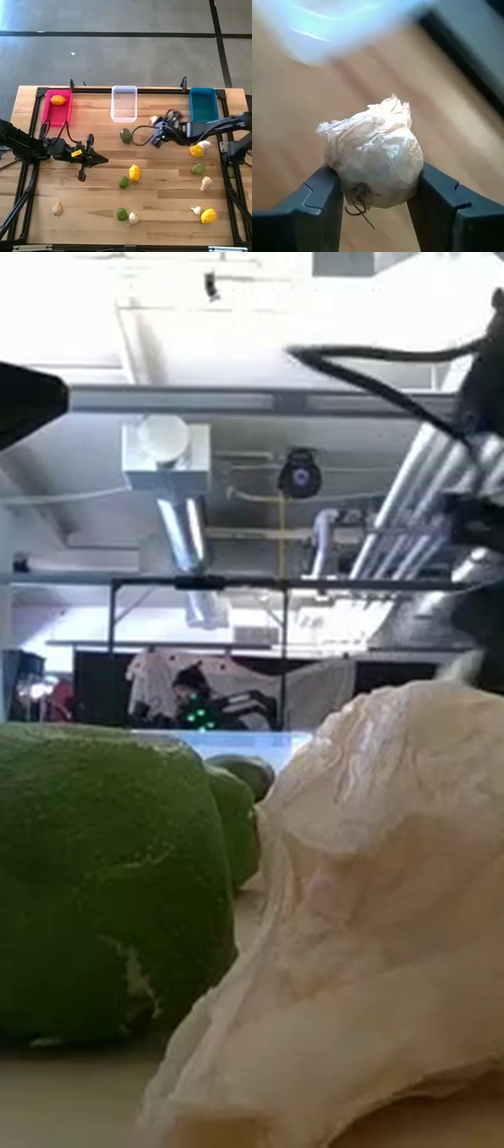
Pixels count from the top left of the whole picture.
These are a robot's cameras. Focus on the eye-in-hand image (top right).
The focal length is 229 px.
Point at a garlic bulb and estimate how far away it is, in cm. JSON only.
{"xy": [374, 157], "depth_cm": 8.0}
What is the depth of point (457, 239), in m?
0.061
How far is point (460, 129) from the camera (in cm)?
25.9
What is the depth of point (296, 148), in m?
0.185
